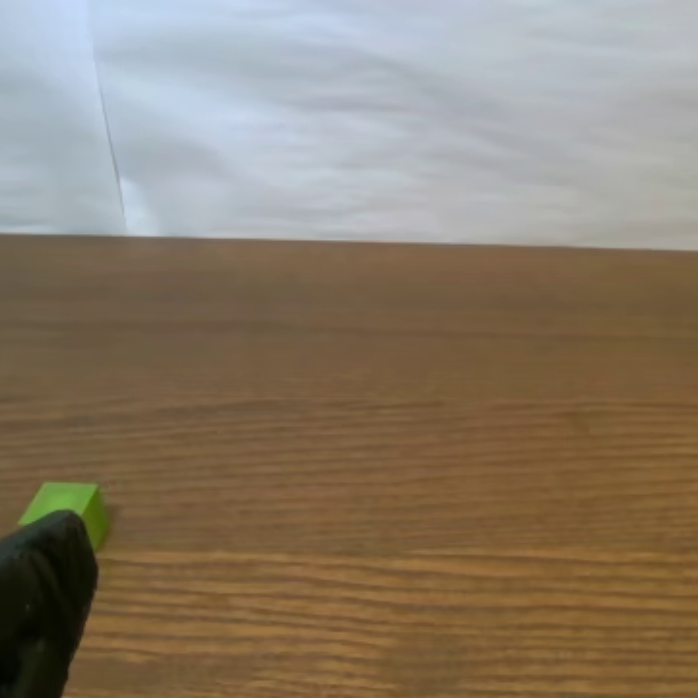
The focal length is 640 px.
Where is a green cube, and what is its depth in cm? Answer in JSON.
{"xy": [61, 495], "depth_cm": 30.4}
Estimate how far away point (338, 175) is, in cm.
60.8
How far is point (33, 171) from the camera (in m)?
0.594
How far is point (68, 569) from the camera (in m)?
0.092
